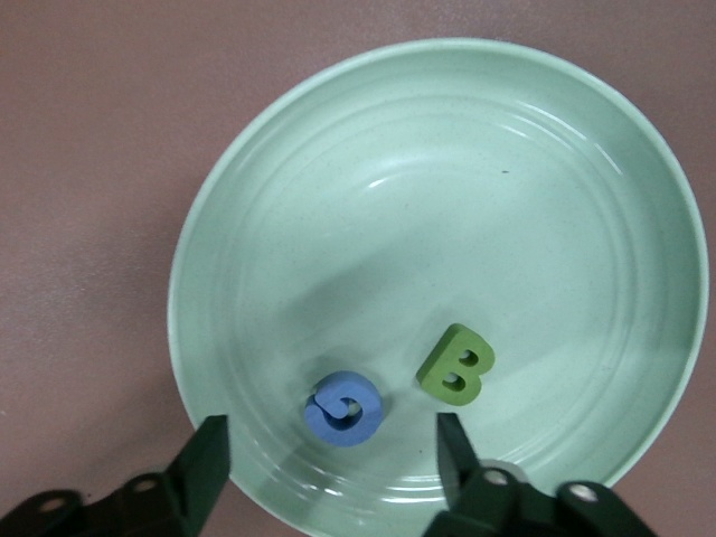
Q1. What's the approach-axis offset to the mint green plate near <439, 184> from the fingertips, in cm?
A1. 1.3 cm.

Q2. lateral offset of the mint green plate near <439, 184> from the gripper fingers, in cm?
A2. Right: 4.1 cm.

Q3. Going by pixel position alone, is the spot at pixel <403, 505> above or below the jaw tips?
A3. Below.

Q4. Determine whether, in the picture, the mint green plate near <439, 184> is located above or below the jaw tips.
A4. Above.

